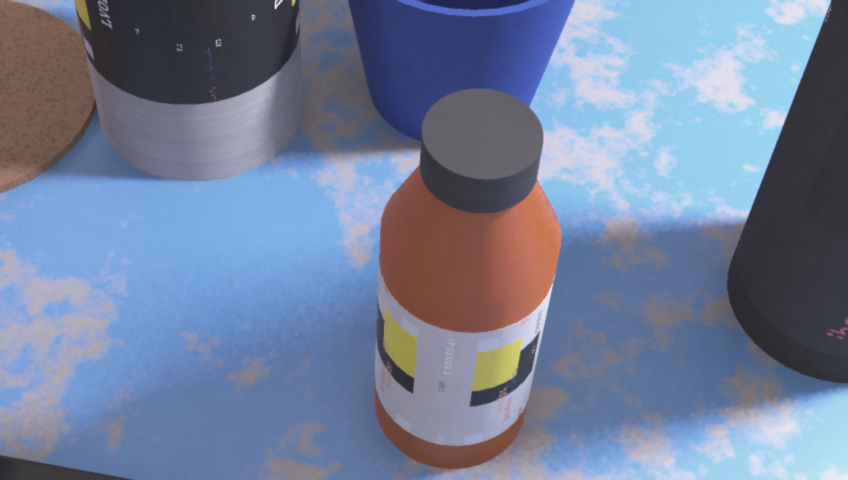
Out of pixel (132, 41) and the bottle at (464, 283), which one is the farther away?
pixel (132, 41)
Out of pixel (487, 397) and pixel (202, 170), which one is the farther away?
pixel (202, 170)
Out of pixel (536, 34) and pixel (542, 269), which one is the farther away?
pixel (536, 34)
